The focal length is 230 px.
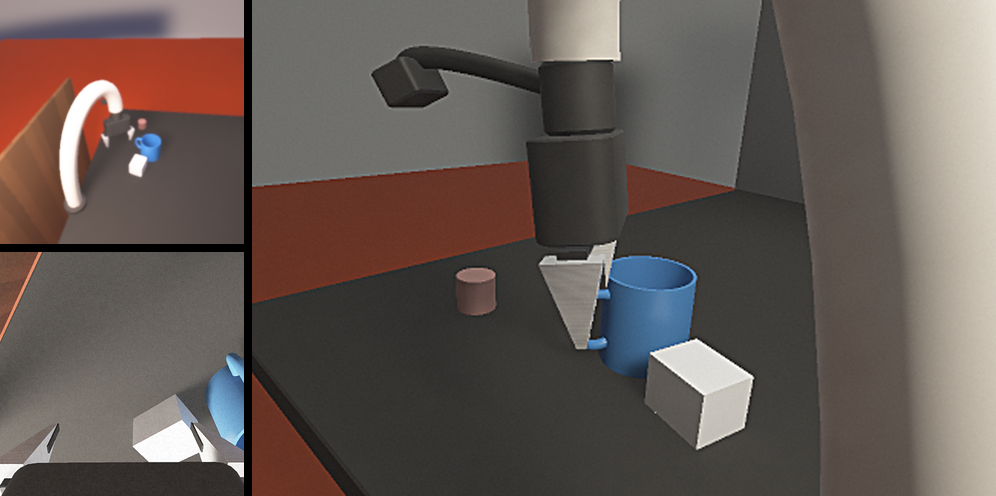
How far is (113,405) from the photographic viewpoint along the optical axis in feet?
1.010

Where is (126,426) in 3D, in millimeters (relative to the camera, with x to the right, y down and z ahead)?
(7, 75, 324)

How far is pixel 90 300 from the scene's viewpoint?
0.241 m

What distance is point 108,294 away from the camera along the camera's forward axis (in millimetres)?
237

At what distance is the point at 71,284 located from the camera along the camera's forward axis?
235 mm

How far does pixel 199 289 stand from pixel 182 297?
1.8cm

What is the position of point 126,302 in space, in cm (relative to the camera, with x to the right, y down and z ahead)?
(0.5, -7.5, 24.1)

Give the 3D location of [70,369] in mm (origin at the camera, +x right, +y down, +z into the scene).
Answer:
(-65, -6, 284)

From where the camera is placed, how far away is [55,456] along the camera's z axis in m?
0.365

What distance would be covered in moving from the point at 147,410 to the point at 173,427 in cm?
5.8

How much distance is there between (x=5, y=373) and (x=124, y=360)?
6.13 inches

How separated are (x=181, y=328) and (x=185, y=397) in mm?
93

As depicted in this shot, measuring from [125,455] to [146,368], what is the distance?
156 millimetres

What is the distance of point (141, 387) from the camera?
291 millimetres

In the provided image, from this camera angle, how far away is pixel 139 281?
0.229m

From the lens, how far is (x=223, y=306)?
0.774 feet

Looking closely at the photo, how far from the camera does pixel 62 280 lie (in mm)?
234
